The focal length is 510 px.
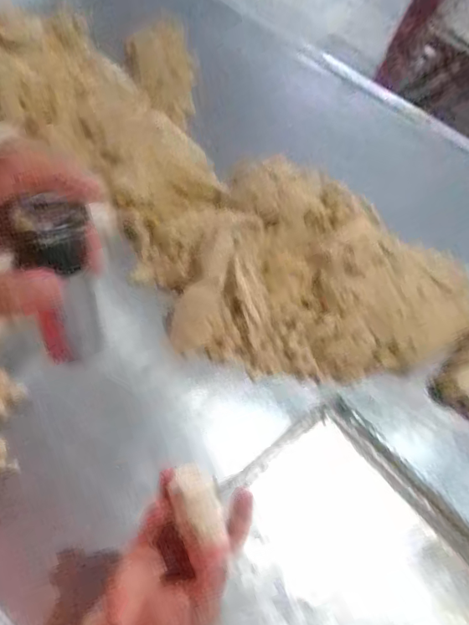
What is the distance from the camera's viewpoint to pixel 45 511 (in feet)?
1.75

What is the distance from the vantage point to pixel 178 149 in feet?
2.58

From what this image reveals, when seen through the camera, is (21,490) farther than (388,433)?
No

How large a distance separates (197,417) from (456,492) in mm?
325

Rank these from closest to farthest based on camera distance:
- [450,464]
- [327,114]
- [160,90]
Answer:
[450,464] < [160,90] < [327,114]

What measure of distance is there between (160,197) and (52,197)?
52.1 centimetres

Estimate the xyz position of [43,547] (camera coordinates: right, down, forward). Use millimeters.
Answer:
(-215, 267, 511)

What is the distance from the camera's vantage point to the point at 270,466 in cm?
60.2

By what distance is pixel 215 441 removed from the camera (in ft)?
2.02

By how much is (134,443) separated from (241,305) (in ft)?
0.73

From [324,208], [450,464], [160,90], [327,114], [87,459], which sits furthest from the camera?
[327,114]

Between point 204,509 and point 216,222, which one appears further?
point 216,222

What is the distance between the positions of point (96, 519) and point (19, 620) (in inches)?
5.35

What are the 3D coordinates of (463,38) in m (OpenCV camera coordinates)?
(0.657, -0.786, 1.866)

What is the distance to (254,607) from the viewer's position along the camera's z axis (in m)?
0.51

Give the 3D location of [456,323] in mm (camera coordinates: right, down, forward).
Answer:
(277, 25, 720)

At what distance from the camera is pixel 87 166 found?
787 mm

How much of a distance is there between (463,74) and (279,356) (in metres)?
1.58

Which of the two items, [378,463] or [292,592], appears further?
[378,463]

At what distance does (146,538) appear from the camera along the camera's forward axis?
1.316ft

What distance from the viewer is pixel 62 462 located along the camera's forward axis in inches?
22.53

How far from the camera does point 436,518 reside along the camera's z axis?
60.8 centimetres

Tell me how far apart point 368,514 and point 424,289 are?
0.28 meters
